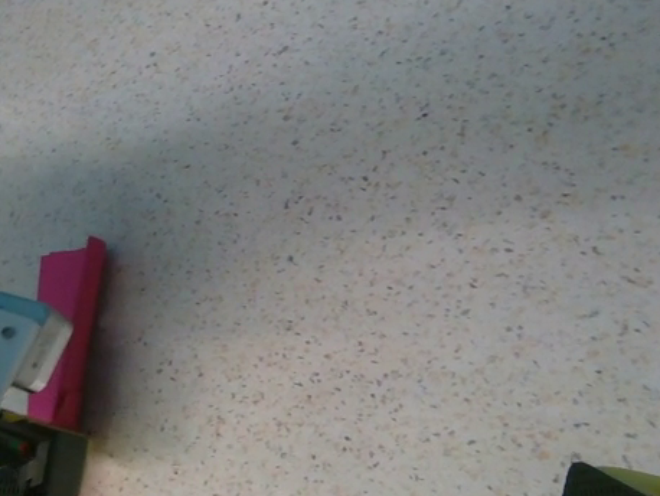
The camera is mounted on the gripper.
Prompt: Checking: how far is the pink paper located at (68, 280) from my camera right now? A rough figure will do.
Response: 35 centimetres

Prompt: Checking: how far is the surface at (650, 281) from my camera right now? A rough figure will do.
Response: 24 centimetres

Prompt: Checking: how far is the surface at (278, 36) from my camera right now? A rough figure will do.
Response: 35 centimetres

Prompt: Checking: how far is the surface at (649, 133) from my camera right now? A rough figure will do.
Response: 25 centimetres

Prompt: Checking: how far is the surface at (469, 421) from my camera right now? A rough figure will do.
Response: 26 centimetres

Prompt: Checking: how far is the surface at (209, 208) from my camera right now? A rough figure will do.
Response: 34 centimetres

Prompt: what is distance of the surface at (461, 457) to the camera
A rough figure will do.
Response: 25 centimetres

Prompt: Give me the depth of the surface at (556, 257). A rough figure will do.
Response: 26 centimetres

